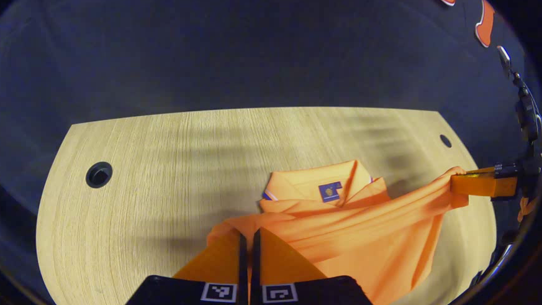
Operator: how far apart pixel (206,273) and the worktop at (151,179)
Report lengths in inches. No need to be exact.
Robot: roughly 9 inches
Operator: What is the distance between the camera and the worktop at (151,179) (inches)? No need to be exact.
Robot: roughly 10 inches
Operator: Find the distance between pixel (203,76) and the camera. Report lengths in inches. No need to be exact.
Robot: roughly 12 inches
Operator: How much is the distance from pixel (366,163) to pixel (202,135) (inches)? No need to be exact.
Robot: roughly 12 inches
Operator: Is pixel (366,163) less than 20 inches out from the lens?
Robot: yes
